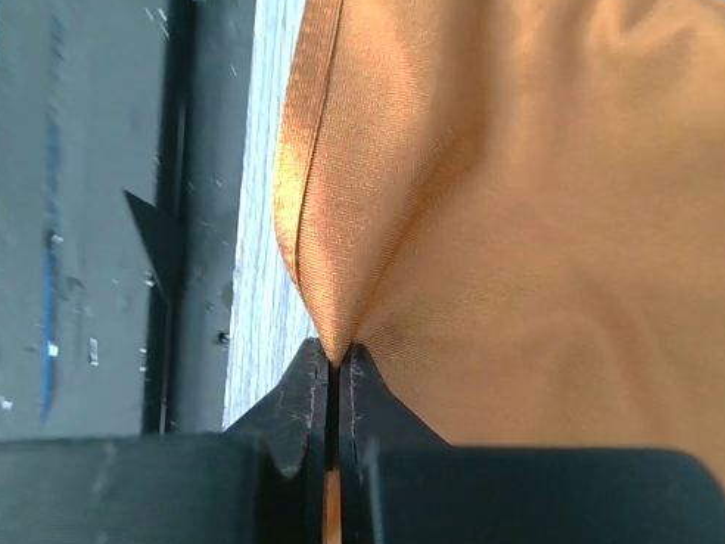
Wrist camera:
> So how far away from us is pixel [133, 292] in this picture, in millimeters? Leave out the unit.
245
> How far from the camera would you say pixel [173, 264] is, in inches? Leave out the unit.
10
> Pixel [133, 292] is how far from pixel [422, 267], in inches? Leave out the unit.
6
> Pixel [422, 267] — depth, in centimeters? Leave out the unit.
16
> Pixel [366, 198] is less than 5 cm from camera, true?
No
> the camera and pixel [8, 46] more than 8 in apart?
Yes
